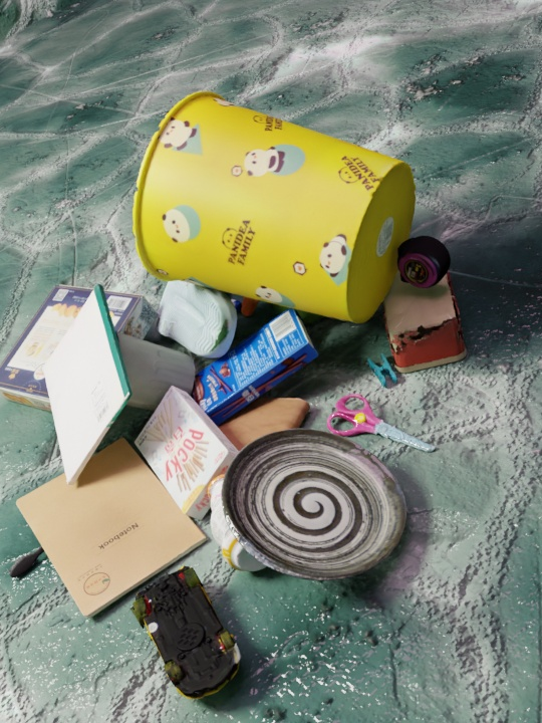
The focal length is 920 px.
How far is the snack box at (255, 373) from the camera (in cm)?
108.9
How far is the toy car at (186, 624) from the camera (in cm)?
85.3
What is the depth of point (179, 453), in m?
1.020
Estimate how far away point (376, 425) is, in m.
0.988
